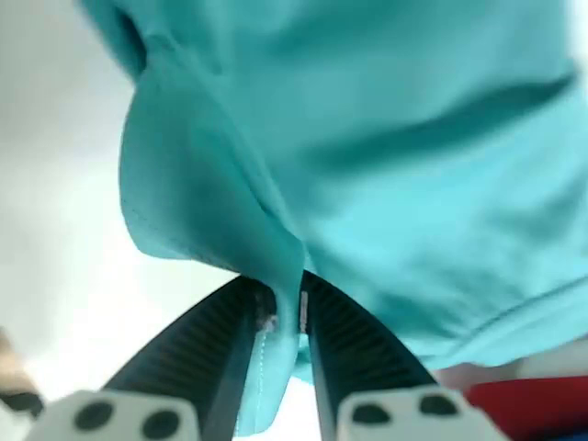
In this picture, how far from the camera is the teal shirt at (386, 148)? The distance between the lens and the teal shirt at (386, 148) is 13.9 centimetres.
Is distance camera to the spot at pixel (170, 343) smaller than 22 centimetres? yes
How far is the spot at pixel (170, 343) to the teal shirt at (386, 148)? The distance separating the spot at pixel (170, 343) and the teal shirt at (386, 148) is roughly 9.0 centimetres.
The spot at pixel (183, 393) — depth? The distance between the lens and the spot at pixel (183, 393) is 8.1 centimetres.
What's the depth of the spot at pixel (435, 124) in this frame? As far as I can tell, the spot at pixel (435, 124) is 13.7 centimetres from the camera.
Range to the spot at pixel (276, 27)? The distance from the camera to the spot at pixel (276, 27) is 12.4 centimetres.
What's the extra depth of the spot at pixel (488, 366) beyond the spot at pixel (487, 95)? Along the optical axis, the spot at pixel (488, 366) lies beyond the spot at pixel (487, 95) by 4.7 centimetres.
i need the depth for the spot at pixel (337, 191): From the lens, the spot at pixel (337, 191) is about 14.3 centimetres away.
